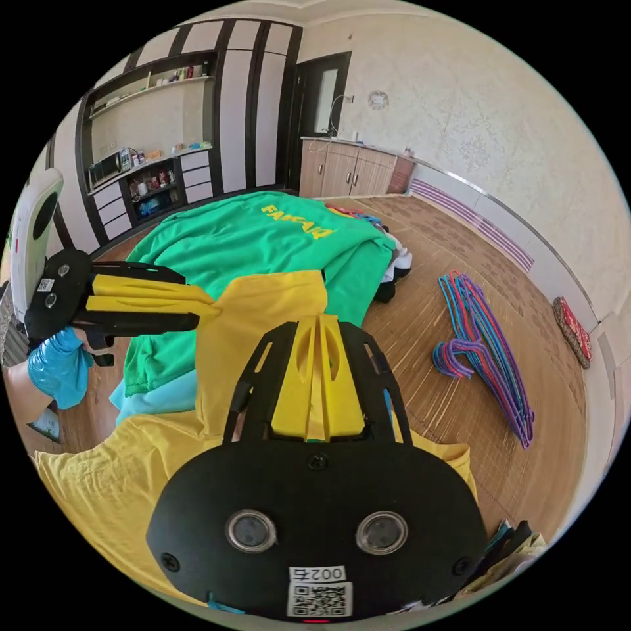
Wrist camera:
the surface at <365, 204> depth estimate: 0.867 m.
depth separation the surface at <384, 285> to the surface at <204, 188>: 1.425 m.
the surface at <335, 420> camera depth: 0.062 m.
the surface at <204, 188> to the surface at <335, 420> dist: 2.921 m.
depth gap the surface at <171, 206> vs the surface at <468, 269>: 1.107 m.
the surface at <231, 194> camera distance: 2.066 m.
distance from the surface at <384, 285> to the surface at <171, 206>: 2.878 m.
